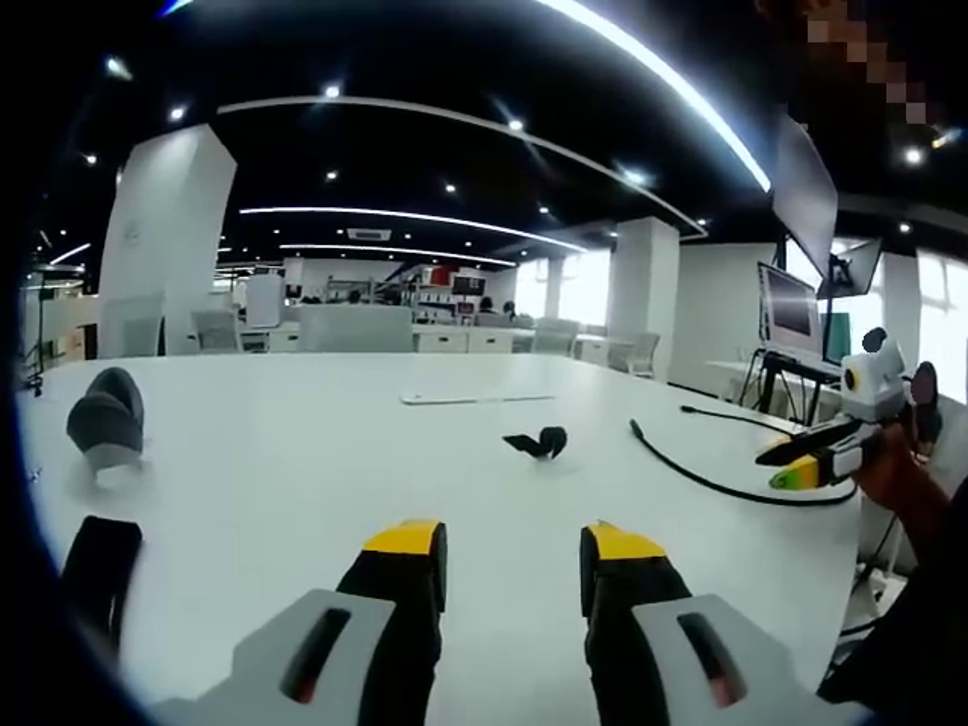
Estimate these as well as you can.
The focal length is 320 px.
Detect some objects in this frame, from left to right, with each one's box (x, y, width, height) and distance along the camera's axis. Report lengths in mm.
- gray office chair: [299, 306, 115, 46], 1017 mm
- white cabinet: [416, 331, 51, 23], 2442 mm
- computer monitor: [452, 275, 34, 21], 5616 mm
- gray office chair: [531, 318, 48, 39], 2879 mm
- gray office chair: [626, 333, 35, 45], 3542 mm

